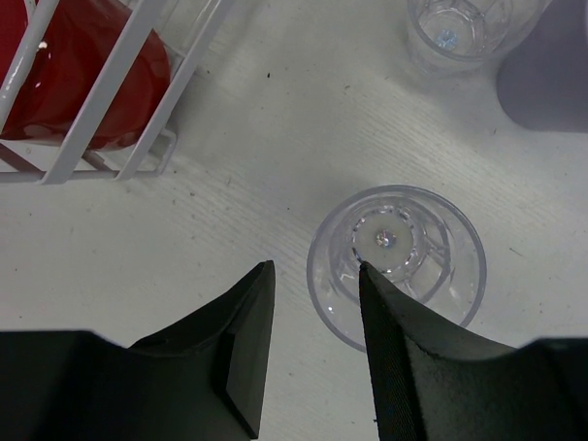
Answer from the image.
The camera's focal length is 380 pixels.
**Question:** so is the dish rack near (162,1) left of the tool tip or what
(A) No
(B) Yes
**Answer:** B

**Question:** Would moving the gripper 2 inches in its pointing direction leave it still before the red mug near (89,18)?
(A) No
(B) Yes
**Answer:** B

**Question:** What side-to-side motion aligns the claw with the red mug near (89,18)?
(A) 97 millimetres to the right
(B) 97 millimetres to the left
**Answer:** B

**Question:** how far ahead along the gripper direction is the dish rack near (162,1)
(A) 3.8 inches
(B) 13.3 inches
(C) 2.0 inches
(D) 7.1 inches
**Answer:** A

